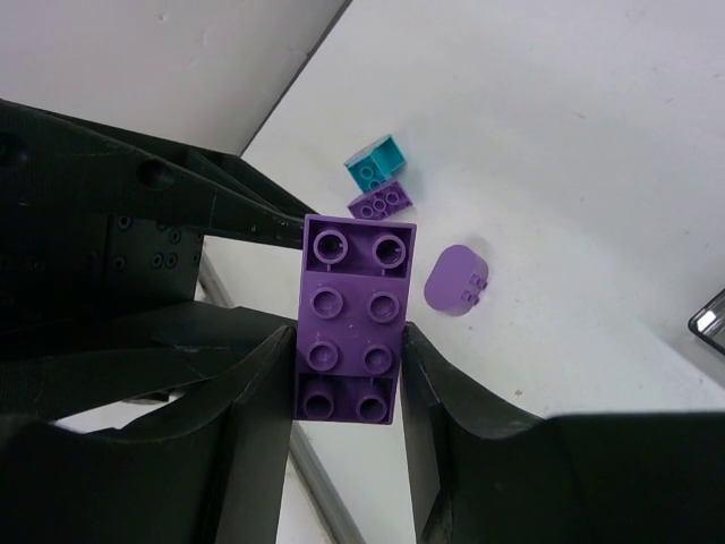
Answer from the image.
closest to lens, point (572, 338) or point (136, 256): point (136, 256)
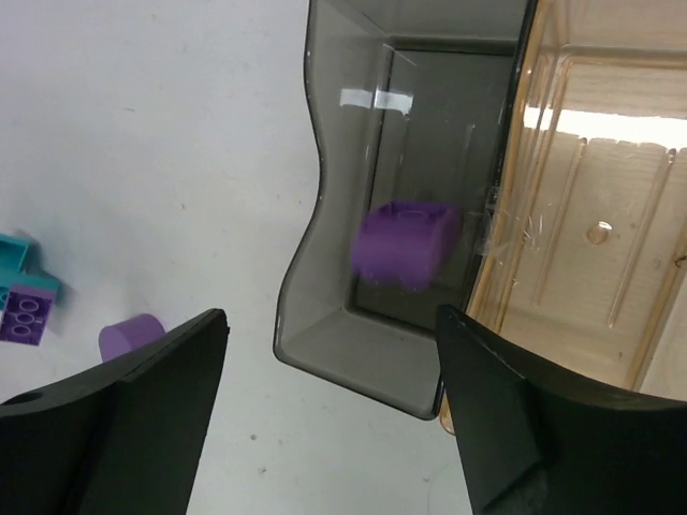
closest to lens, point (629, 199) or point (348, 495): point (629, 199)
